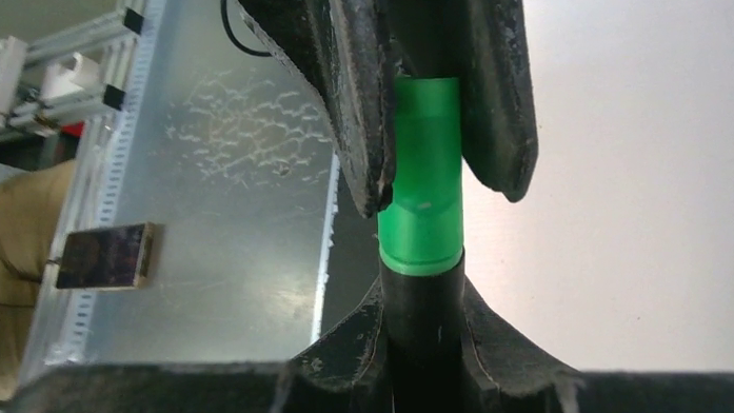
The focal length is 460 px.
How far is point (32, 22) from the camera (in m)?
1.420
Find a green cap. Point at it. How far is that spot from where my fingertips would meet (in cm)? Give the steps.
Where the fingertips would meet: at (425, 278), depth ≈ 14.9 cm
Green cap: at (421, 221), depth ≈ 7.8 cm
Forward = object depth - fingertip depth = 7.8 - 14.9 = -7.1 cm
Right of the fingertips ≈ 0.0 cm
Down from the fingertips ≈ -1.8 cm
Total distance = √(forward² + right² + down²) = √((-7.1)² + 0.0² + (-1.8)²) = 7.3 cm
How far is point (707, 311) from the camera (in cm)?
29.1
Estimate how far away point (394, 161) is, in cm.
6.9
